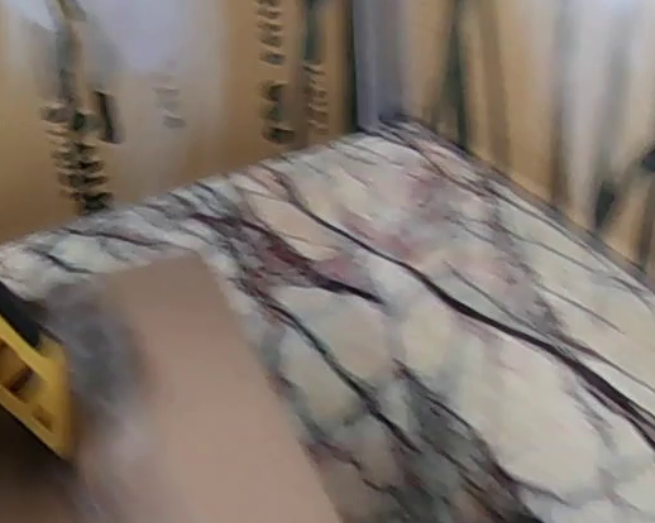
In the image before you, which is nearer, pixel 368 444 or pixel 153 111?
pixel 368 444

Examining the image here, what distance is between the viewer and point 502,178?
0.74 m

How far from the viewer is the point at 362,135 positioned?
0.81 metres

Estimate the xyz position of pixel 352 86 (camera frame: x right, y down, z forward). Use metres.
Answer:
(0.027, -0.179, 0.863)

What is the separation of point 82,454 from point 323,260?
1.262ft

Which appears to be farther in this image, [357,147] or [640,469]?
[357,147]

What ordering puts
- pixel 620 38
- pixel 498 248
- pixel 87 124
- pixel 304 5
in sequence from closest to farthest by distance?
pixel 620 38, pixel 498 248, pixel 87 124, pixel 304 5

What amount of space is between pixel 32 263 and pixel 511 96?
42.3 centimetres

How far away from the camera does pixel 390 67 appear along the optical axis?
2.774 ft

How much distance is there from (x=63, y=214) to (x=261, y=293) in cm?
27.2

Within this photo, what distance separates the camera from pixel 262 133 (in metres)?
0.84

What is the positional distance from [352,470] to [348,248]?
0.22m

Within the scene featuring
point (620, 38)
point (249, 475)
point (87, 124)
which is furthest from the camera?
point (87, 124)

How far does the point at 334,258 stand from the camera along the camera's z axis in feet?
2.07

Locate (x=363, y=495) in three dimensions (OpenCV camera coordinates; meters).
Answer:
(0.021, 0.124, 0.442)

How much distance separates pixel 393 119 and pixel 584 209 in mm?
272

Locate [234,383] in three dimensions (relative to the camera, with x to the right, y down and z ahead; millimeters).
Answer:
(-31, 41, 282)

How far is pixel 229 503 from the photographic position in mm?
240

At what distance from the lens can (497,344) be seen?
1.779ft

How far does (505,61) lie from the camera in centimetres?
70.2

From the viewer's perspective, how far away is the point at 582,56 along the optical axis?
61.4 cm

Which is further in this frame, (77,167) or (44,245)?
(77,167)

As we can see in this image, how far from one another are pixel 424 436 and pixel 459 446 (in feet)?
0.07
